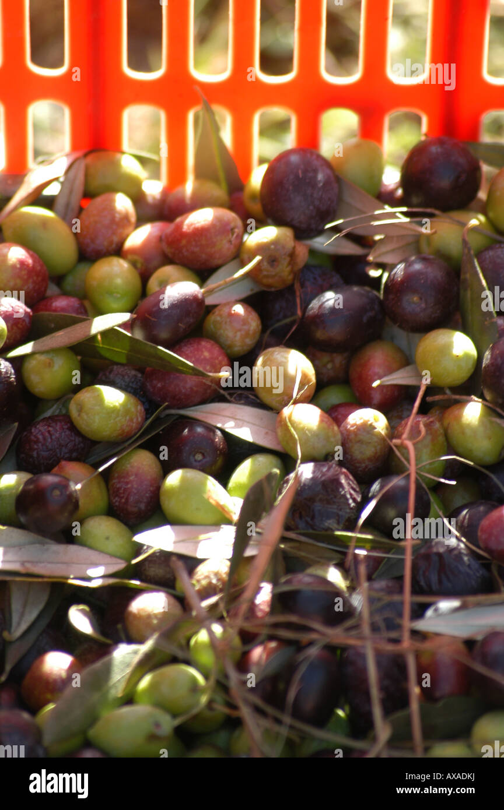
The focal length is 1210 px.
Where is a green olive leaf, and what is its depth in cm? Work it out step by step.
Position in the image: (115, 345)
Edge pixels: (34, 319), (220, 376)
Apparent span = sqrt((220 - 34)**2 + (376 - 319)**2) = 195 px
Real span ~ 5.5 cm
Depth = focal length * real span / apparent span = 1210 * 5.5 / 195 = 34.1 cm
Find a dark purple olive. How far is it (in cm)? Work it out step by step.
Position in the image: (362, 685)
Edge pixels: (361, 733), (379, 653)
Apparent span = sqrt((379 - 361)**2 + (733 - 653)**2) = 82 px
Real span ~ 1.9 cm
Depth = focal length * real span / apparent span = 1210 * 1.9 / 82 = 28.0 cm
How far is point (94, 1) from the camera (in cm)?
39.4
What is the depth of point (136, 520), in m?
0.334
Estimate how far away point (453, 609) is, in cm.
28.9
